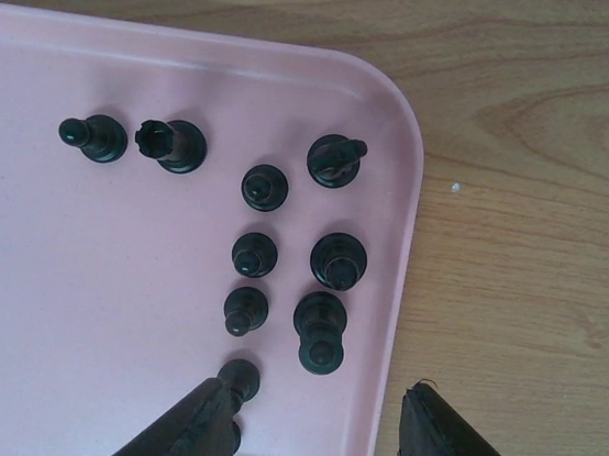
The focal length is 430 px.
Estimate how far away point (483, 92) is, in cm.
14.8
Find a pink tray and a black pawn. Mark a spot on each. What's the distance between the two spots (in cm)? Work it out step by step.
Pink tray: at (99, 273), depth: about 15.5 cm
Black pawn: at (97, 135), depth: about 13.6 cm
Offset in the image plane: about 4.5 cm
Depth offset = 15.5 - 13.6 = 1.9 cm
Distance = sqrt(offset in the image plane^2 + depth offset^2) = sqrt(4.5^2 + 1.9^2) = 4.9 cm
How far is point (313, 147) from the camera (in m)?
0.144
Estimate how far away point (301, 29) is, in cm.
14.5
